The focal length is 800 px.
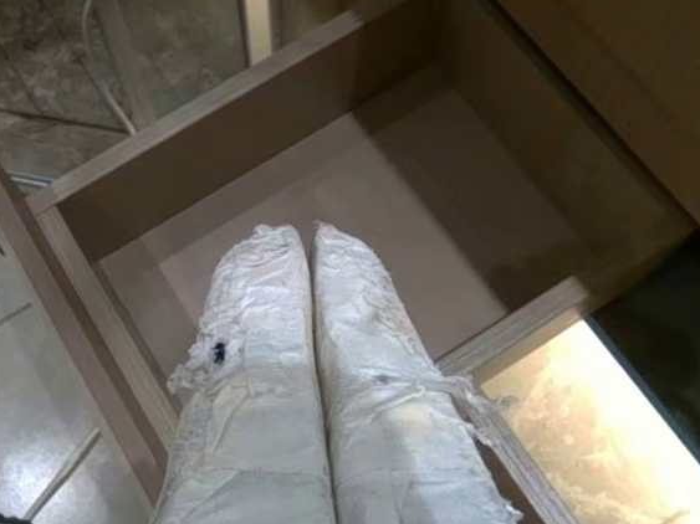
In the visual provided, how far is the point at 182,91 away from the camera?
3.411 ft

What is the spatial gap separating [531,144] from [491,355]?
222 millimetres

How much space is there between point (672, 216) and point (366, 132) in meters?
0.27

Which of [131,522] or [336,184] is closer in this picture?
[336,184]

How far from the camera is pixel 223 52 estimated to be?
1070 mm

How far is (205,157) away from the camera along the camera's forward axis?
663mm

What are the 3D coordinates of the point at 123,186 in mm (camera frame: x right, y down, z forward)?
(-182, -60, 625)

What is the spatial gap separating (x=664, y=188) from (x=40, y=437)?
2.270 feet

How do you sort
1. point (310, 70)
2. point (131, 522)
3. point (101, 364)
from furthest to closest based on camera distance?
point (131, 522) → point (310, 70) → point (101, 364)

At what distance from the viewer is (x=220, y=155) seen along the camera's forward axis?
2.219 ft

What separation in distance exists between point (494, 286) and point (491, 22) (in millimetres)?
209

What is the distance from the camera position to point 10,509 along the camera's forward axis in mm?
851

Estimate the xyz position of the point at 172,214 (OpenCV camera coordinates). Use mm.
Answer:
(-161, -43, 706)

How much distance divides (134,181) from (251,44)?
0.24 metres

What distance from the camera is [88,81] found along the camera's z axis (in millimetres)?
1040

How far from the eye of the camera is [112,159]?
1.962 ft

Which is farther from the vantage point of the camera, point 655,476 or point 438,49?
point 655,476

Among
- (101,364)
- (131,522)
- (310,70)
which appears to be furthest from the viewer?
(131,522)

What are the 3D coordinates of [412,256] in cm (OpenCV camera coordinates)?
(4.9, -0.4, 70.0)

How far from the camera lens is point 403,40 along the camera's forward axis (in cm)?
70.5

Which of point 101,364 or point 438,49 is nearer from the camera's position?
point 101,364

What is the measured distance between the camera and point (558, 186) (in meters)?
0.69

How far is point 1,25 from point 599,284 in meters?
0.89
